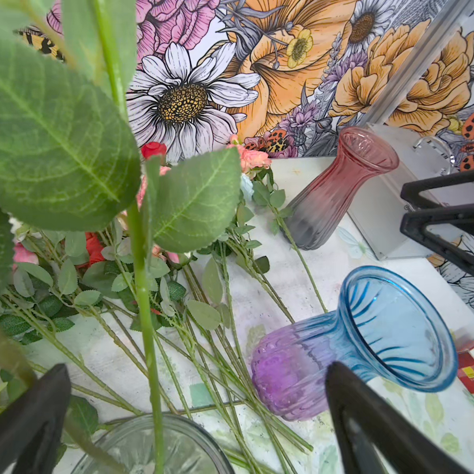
(1) gripper has to go left to reach the pink vase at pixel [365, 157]?
Solution: no
(2) Distance the end effector must still advance to draw level with the pink vase?
Solution: 0.359 m forward.
